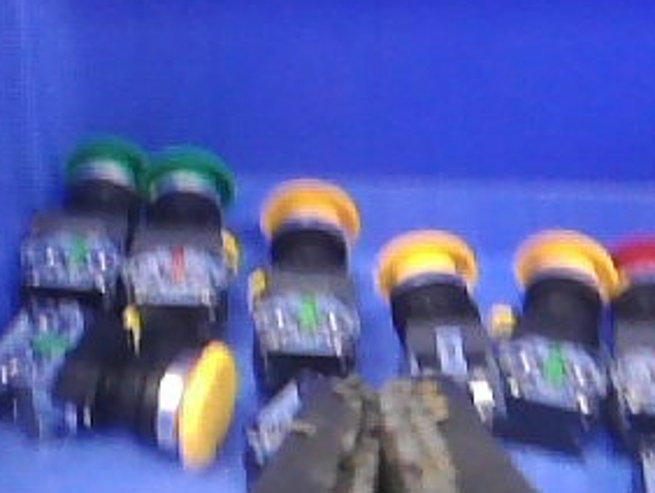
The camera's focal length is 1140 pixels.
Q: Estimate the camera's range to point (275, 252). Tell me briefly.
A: Close to 0.425 meters.
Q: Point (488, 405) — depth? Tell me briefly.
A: Its depth is about 0.371 meters.
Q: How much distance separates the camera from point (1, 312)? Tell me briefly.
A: Point (1, 312) sits about 0.402 meters away.
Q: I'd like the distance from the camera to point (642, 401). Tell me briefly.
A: Maybe 0.375 meters.
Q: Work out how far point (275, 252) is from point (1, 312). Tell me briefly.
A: roughly 0.098 meters
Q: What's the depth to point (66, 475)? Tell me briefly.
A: Approximately 0.377 meters.
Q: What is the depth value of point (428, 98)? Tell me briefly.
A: I'd estimate 0.462 meters.
